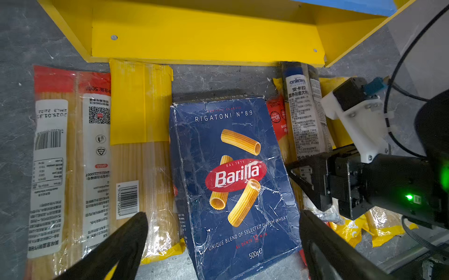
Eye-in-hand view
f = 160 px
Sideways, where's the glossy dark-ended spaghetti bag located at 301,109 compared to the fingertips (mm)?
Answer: From here, 138 mm to the right.
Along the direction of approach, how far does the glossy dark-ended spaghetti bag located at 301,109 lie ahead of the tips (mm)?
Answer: Approximately 202 mm.
